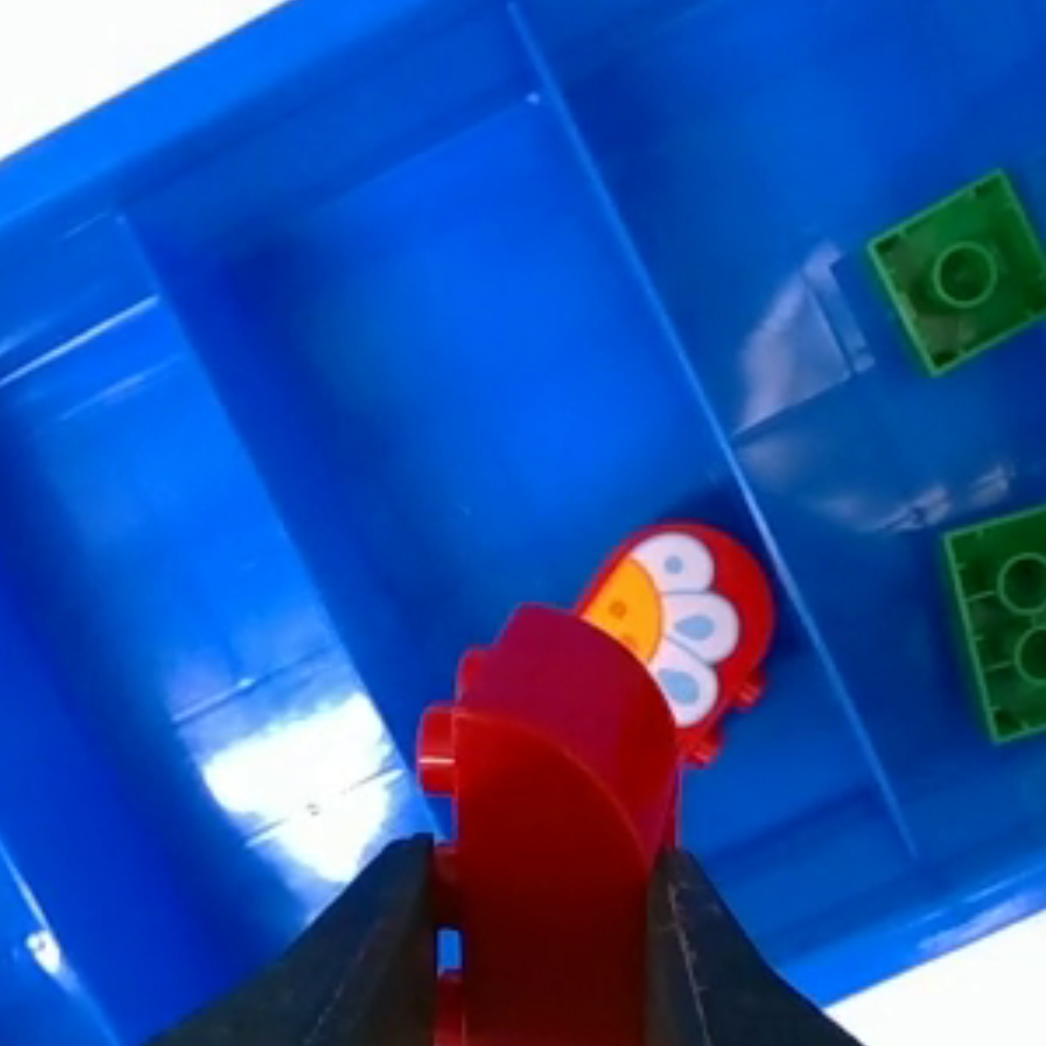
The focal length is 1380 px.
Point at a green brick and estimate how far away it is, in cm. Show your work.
Position in the image: (963, 267)
Edge pixels: (895, 309), (1036, 239)
Apparent size = sqrt((1036 - 895)**2 + (309 - 239)**2) = 157 px
True size ~ 3.1 cm
Distance from the camera = focal length * true size / apparent size = 1380 * 3.1 / 157 = 27.2 cm
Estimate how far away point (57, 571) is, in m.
0.325
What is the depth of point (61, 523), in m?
0.323
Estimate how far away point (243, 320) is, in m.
0.308
